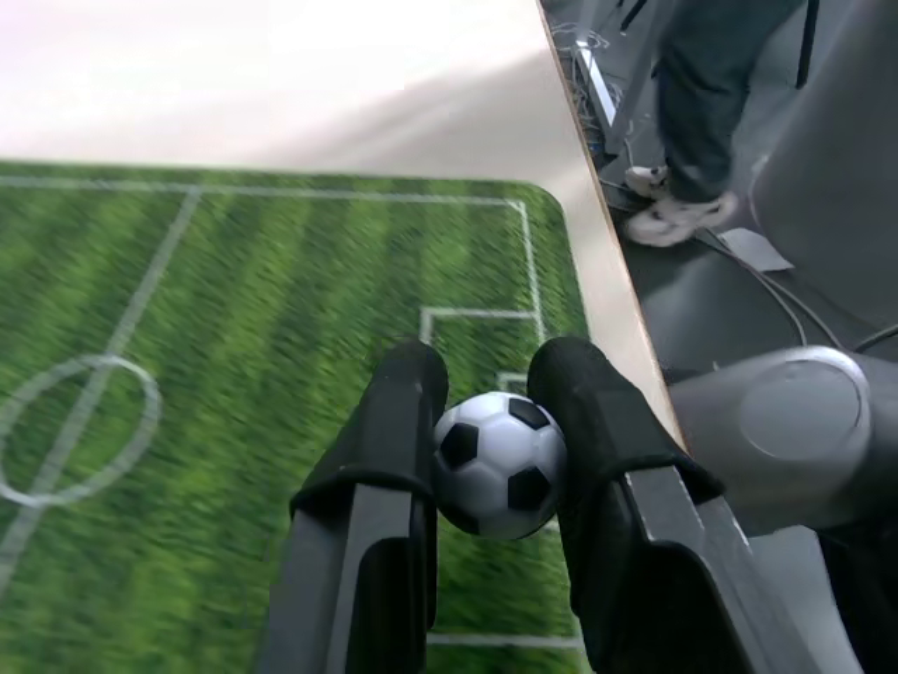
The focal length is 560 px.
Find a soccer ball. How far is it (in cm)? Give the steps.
Pixel: (498, 461)
Endpoints: (500, 392), (500, 538)
Apparent span = 538 − 392 = 146 px
Actual span ≈ 2.1 cm
Distance from the camera = focal length × actual span ÷ apparent span = 560 × 2.1 ÷ 146 = 8.1 cm
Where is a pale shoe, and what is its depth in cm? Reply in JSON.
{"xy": [679, 212], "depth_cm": 128.2}
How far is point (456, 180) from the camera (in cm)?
19.2
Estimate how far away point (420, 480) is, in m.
0.062
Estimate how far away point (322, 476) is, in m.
0.064
